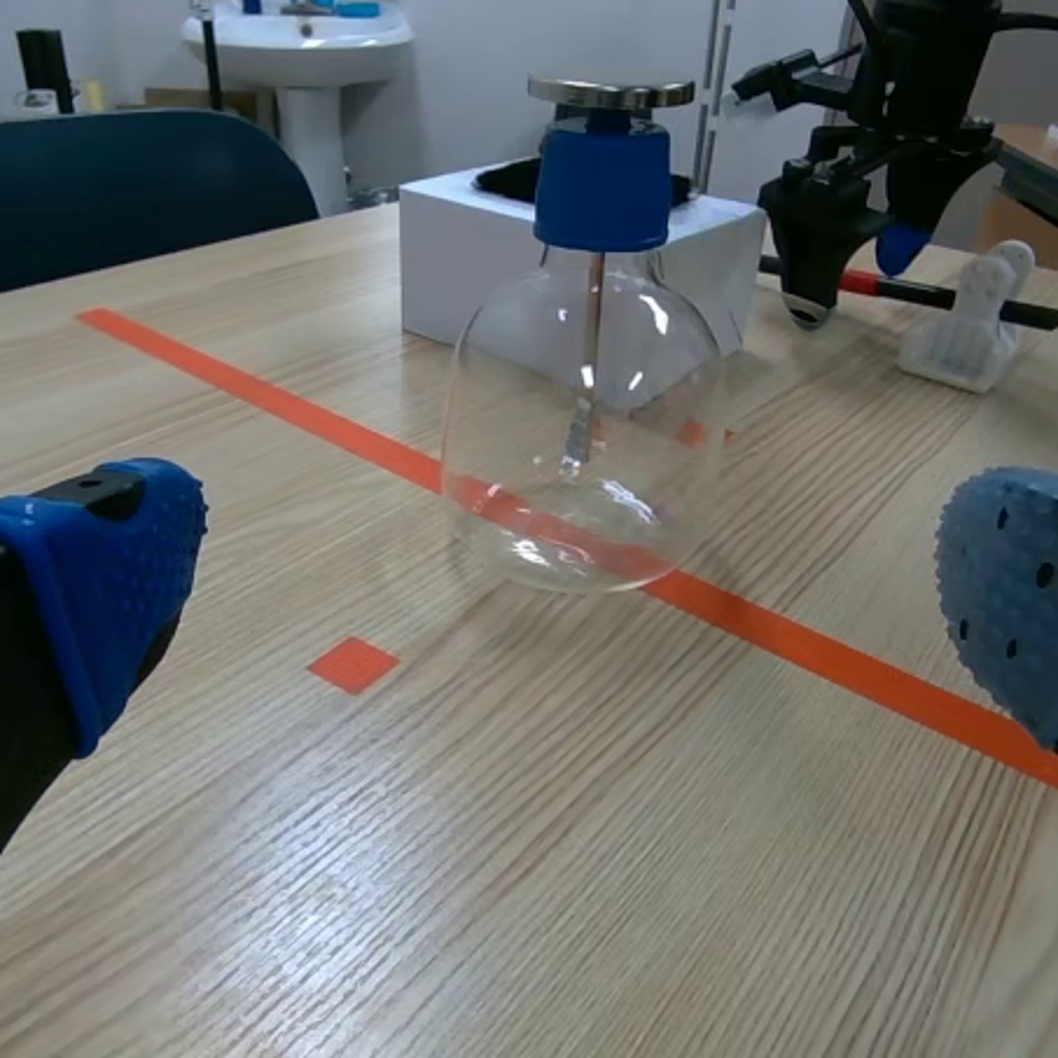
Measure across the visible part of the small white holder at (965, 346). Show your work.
True size ≈ 7.7 cm
Edge pixels: (942, 381), (1012, 241)
Apparent size = √((1012 - 942)² + (381 - 241)²) = 157 px
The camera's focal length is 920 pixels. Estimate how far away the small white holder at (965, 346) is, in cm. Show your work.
Depth = focal length · true size / apparent size = 920 · 7.7 / 157 = 45.1 cm
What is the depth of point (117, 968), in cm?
18.8
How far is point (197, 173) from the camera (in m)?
0.66
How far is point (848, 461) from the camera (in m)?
0.40
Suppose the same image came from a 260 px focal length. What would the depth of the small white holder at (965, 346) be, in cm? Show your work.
Depth = focal length · true size / apparent size = 260 · 7.7 / 157 = 12.8 cm
